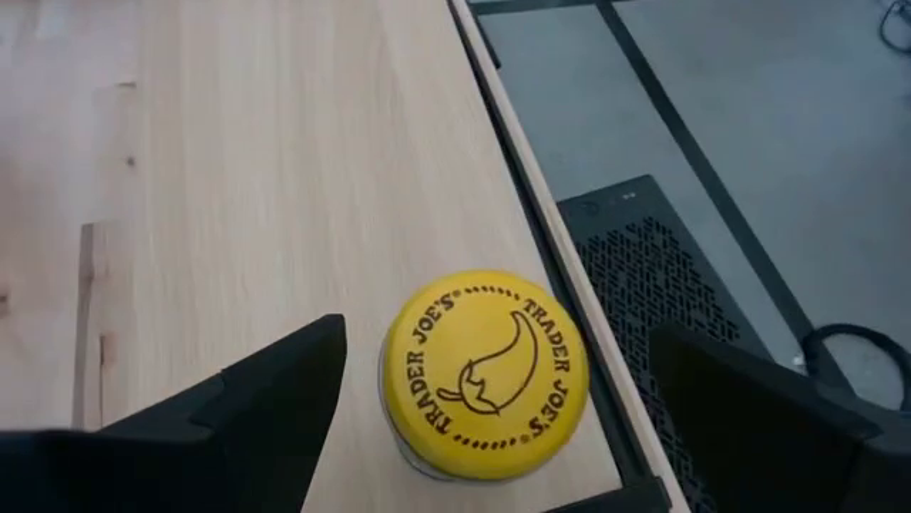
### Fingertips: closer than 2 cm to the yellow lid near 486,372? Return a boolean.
True

